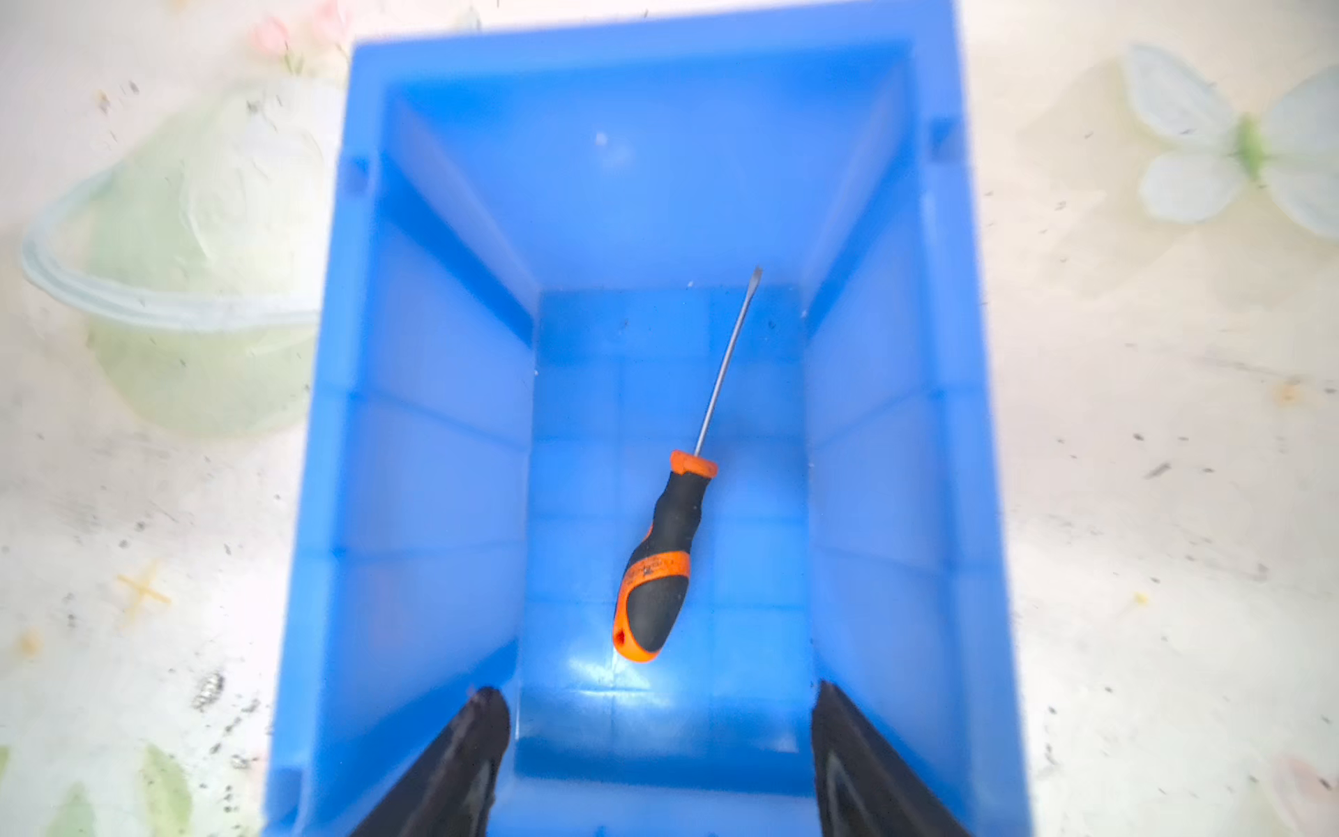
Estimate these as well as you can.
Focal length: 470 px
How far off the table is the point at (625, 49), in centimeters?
approximately 11.4 cm
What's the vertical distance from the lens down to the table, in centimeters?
approximately 21.2 cm
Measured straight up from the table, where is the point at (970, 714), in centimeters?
approximately 11.1 cm
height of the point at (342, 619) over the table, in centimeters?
approximately 10.7 cm
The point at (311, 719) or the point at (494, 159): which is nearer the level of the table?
the point at (494, 159)
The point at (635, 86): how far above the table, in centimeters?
approximately 10.6 cm
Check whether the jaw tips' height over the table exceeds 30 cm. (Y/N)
N
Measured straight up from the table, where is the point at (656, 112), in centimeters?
approximately 9.8 cm
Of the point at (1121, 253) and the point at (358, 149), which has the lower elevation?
the point at (1121, 253)
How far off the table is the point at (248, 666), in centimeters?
approximately 0.0 cm
